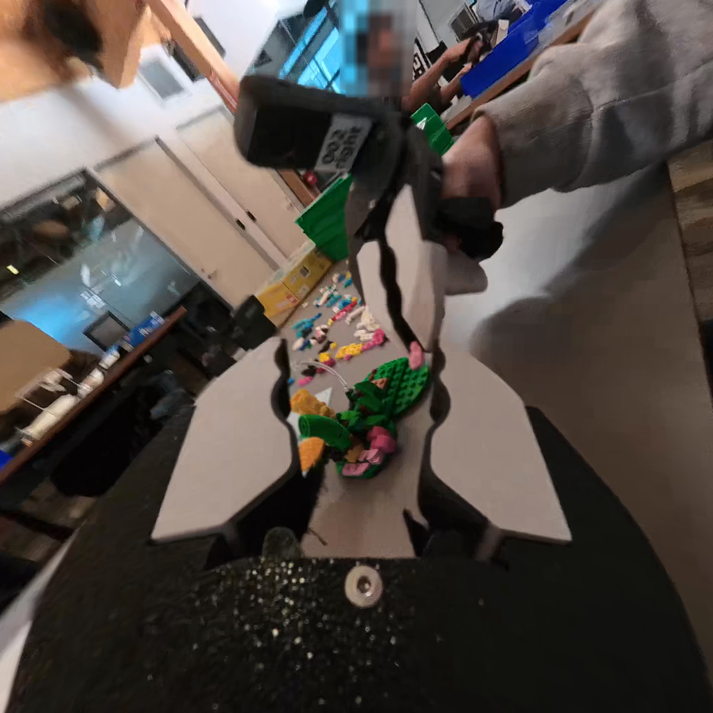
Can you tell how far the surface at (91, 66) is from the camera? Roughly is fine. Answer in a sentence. In this image, the depth of the surface at (91, 66) is roughly 3.5 m.
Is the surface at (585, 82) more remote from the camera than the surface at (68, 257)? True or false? false
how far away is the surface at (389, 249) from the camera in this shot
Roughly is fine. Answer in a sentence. The surface at (389, 249) lies at roughly 0.2 m from the camera.
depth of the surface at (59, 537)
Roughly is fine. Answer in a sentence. The surface at (59, 537) sits 1.5 m from the camera.
